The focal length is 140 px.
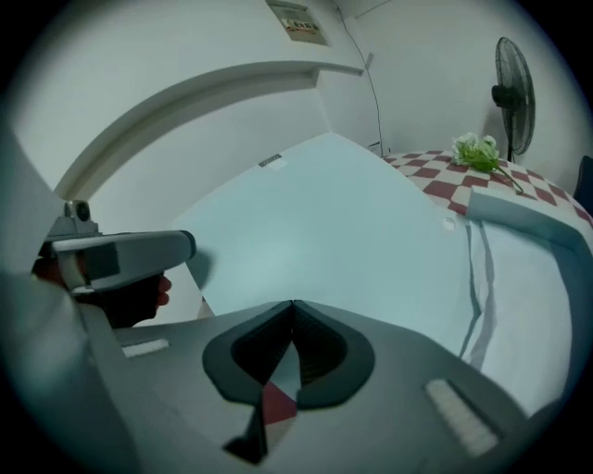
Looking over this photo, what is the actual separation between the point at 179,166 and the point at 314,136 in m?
0.953

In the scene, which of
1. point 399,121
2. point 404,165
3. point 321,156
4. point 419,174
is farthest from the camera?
point 399,121

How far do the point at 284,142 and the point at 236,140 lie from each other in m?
0.327

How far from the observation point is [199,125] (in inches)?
22.79

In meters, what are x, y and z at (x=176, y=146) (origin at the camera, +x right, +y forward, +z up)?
(-0.639, 0.553, 0.467)

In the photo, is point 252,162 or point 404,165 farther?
point 252,162

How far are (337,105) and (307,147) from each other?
115.8 centimetres

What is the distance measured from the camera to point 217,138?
656 millimetres

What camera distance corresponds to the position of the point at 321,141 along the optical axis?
227 millimetres

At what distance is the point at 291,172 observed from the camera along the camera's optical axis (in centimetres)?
20.1

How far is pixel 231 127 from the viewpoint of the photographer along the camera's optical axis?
673mm

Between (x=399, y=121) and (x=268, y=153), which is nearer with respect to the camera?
(x=268, y=153)

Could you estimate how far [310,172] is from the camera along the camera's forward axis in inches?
7.91

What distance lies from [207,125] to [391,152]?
1674mm

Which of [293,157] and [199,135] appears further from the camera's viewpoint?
[199,135]

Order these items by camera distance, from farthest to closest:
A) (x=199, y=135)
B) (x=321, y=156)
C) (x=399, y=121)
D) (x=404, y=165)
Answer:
(x=399, y=121) > (x=199, y=135) > (x=404, y=165) > (x=321, y=156)

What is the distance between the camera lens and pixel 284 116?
0.807m

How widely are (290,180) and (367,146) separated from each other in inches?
55.31

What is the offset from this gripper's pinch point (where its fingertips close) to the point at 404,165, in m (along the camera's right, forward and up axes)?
(0.377, 0.269, 0.282)

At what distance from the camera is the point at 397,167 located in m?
0.385

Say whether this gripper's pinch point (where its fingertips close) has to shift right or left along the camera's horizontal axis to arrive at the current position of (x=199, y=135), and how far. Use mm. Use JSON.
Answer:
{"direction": "left", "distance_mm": 521}

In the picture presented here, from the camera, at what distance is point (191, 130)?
56.6 centimetres

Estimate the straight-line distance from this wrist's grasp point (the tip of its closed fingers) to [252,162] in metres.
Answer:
0.897

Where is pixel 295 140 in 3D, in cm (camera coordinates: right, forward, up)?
(0.3, 90.3, 66.7)

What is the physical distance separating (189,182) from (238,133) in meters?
0.407

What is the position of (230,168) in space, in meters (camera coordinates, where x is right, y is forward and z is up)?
(-0.383, 0.751, 0.381)
